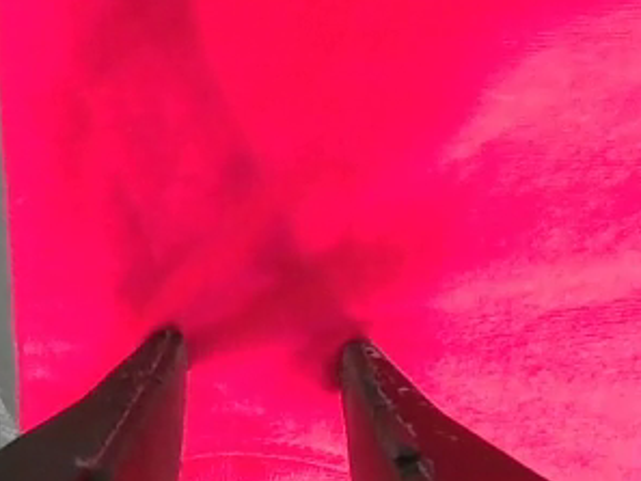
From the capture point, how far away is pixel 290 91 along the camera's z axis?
12.6 centimetres

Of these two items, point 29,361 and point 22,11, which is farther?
point 29,361

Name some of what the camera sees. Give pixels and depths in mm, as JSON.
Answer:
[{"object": "red cloth", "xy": [508, 42], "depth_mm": 121}]

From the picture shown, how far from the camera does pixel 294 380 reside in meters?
0.155

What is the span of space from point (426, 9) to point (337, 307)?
0.174 feet

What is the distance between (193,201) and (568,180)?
0.059m

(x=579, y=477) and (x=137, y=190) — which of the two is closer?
(x=137, y=190)

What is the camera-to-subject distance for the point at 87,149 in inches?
5.20

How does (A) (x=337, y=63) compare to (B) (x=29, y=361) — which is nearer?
(A) (x=337, y=63)

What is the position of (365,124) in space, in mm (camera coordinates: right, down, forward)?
(7, -18, 128)

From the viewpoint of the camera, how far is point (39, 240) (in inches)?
5.56

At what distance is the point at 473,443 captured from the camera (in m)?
0.094

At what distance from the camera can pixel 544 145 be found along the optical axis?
0.426 ft

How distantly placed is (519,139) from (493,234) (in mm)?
17

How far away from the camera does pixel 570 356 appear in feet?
0.500

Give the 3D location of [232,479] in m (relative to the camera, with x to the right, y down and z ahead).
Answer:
(-0.018, 0.049, 0.170)

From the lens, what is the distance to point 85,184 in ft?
0.444

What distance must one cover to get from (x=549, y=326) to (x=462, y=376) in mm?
18
